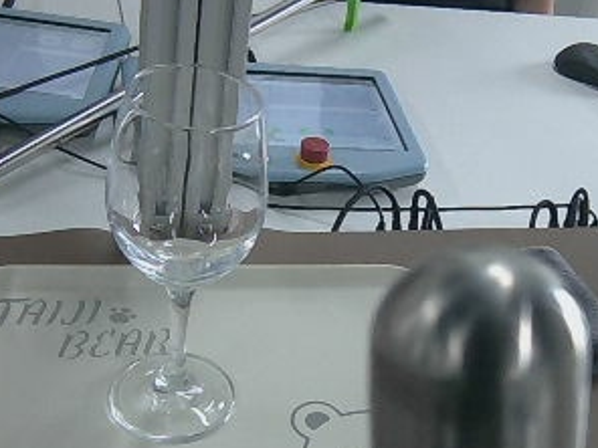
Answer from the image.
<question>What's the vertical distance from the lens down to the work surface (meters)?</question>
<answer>0.404</answer>
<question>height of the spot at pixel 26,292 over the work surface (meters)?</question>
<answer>0.000</answer>
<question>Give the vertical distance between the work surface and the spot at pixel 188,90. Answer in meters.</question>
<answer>0.192</answer>
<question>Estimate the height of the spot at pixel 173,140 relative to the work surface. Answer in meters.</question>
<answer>0.177</answer>
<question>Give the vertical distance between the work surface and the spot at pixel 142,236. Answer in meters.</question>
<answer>0.131</answer>
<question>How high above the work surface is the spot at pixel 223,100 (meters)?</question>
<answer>0.190</answer>
